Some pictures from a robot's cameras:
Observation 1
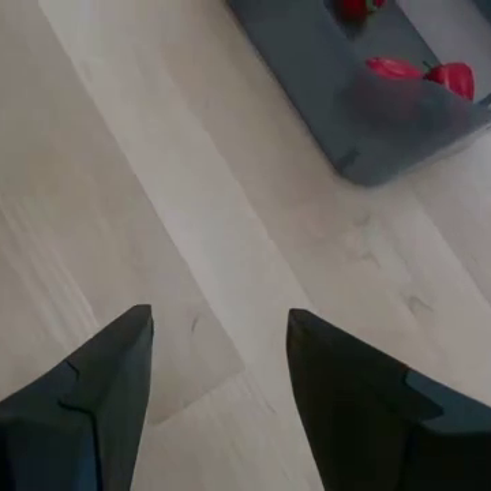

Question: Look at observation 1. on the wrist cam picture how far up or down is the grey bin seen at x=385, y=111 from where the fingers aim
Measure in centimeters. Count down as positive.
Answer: -4.4

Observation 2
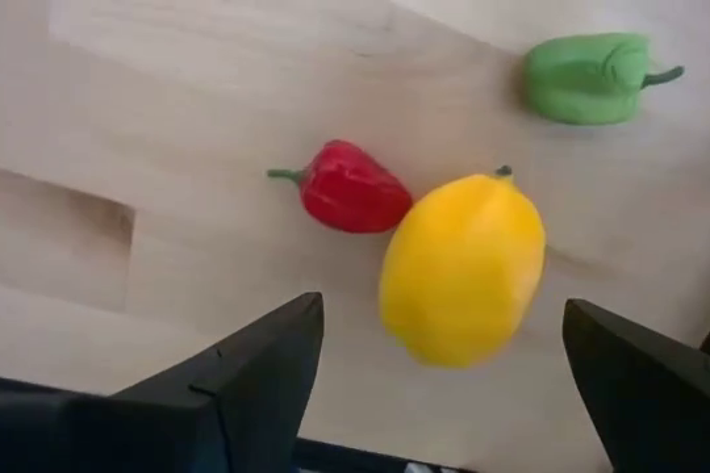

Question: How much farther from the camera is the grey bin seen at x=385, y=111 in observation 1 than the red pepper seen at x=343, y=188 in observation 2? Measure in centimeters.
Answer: 6.1

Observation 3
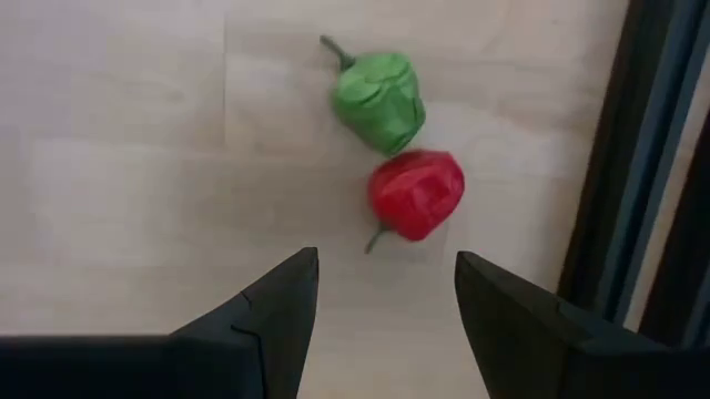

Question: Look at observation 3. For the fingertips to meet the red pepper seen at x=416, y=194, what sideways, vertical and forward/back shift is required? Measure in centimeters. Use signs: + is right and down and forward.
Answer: (1.0, -1.4, 2.2)

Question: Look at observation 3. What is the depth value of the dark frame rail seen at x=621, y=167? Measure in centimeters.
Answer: 14.5

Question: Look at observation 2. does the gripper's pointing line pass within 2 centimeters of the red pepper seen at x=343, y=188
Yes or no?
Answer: No.

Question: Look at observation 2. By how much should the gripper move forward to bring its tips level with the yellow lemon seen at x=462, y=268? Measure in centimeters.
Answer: 1.3

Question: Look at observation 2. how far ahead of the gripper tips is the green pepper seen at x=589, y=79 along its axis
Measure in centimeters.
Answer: 3.6

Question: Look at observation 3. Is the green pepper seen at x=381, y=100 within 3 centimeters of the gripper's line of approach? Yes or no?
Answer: No.

